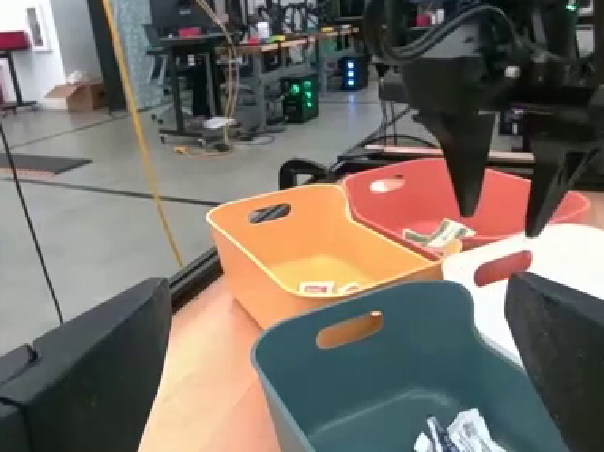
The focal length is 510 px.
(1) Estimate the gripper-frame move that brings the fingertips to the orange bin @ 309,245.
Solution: right by 1.1 centimetres, down by 17.2 centimetres, forward by 39.7 centimetres
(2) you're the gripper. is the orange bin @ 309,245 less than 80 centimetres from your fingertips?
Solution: yes
